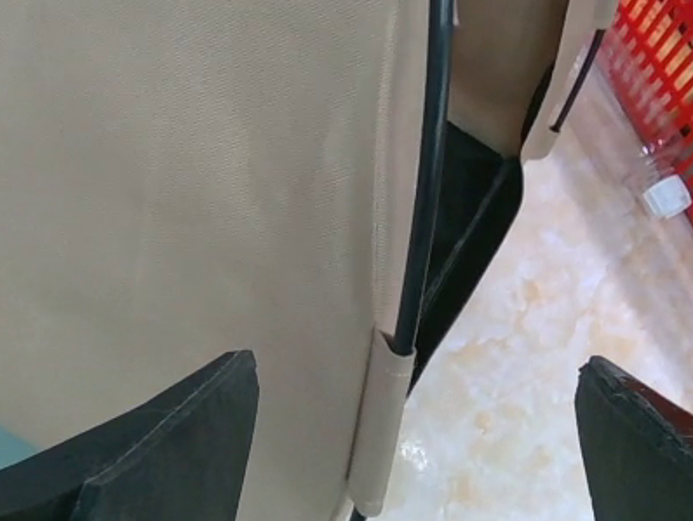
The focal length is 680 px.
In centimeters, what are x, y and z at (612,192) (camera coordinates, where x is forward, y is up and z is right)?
(57.3, 5.9, 23.0)

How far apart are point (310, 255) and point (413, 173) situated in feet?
0.172

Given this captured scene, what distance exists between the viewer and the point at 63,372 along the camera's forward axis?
277mm

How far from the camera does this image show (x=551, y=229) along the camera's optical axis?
1.776ft

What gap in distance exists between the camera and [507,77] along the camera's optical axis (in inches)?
17.58

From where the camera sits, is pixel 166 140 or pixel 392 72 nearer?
pixel 392 72

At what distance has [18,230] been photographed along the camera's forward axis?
10.05 inches

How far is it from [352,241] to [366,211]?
0.011m

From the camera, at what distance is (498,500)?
439mm

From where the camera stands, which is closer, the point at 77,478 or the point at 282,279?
the point at 77,478

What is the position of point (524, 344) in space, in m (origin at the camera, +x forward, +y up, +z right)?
(0.492, -0.062, 0.132)

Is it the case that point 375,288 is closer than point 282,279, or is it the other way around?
point 375,288

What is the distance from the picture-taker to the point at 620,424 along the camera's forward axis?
0.110 m

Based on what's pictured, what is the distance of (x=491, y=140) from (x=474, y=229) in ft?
0.219

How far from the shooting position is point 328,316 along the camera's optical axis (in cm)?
22.0

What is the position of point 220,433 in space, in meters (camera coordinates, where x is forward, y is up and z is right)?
(0.126, -0.032, -0.023)

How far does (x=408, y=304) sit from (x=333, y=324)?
0.124 feet

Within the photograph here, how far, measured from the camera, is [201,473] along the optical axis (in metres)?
0.115

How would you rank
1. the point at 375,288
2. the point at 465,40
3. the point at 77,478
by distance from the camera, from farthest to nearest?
the point at 465,40 → the point at 375,288 → the point at 77,478

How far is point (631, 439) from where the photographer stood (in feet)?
0.343

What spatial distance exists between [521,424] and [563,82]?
9.26 inches

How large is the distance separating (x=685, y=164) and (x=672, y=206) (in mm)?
52

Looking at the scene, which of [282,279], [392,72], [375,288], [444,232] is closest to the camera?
[392,72]
